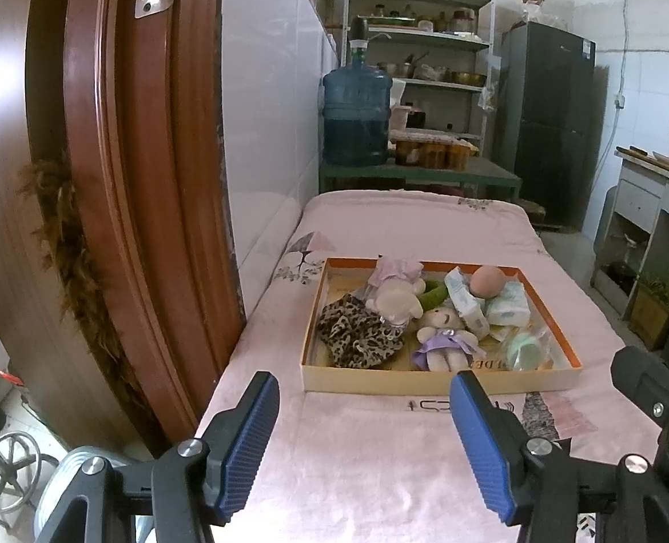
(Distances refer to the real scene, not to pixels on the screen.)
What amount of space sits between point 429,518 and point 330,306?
0.27 meters

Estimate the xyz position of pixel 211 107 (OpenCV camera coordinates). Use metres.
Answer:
(-0.122, -0.158, 0.298)

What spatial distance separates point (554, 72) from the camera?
5.506ft

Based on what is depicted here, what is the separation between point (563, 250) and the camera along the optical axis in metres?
1.92

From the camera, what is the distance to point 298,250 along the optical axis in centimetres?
62.2

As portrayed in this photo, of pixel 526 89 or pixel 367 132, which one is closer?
pixel 367 132

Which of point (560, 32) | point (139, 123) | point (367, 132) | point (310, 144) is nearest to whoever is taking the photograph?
point (139, 123)

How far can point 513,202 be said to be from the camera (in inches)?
51.47

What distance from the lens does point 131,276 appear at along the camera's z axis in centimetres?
31.0

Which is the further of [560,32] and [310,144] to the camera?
[560,32]

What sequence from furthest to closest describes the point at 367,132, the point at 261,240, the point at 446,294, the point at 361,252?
the point at 367,132, the point at 361,252, the point at 261,240, the point at 446,294

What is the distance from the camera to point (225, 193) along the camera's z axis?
0.36m

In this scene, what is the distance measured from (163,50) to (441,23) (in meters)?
2.62

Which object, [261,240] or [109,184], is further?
[261,240]

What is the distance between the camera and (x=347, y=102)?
47.71 inches

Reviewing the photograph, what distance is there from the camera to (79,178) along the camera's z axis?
26.9 cm

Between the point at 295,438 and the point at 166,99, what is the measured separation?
30.6 cm

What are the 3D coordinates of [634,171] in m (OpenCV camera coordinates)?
(1.328, -0.475, 1.091)

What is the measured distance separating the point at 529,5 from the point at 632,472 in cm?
293.7

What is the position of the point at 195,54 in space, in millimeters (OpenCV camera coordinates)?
(-125, -189, 246)

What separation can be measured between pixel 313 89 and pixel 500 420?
1128 mm

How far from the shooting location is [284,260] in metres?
0.59

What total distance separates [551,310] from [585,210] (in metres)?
2.37
